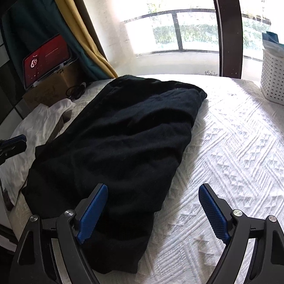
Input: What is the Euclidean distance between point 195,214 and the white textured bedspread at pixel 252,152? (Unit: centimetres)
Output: Just about 11.7 cm.
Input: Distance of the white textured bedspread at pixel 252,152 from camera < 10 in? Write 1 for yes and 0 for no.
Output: 1
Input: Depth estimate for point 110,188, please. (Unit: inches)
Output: Around 4.8 in.
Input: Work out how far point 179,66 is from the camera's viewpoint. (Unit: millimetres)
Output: About 1503 mm from the camera.
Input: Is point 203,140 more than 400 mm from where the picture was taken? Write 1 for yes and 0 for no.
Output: 0
